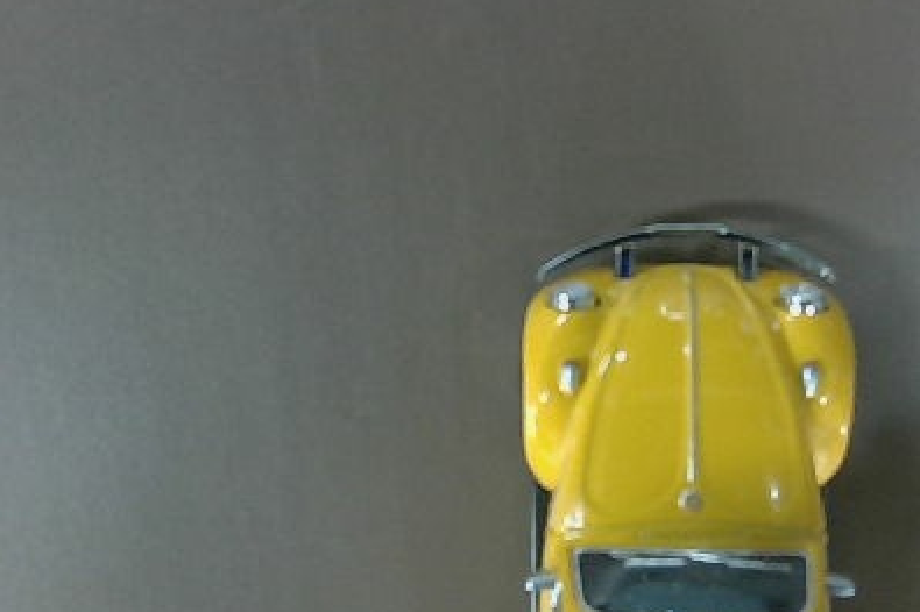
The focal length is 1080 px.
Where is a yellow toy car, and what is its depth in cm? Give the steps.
Position in the image: (683, 375)
Edge pixels: (536, 572), (825, 572)
Size in pixels = 825 - 536 = 289 px
Physical size ≈ 3.8 cm
Depth = focal length * physical size / size in pixels = 1080 * 3.8 / 289 = 14.2 cm
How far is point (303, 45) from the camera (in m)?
0.17
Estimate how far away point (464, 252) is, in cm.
17.1
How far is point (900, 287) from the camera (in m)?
0.17
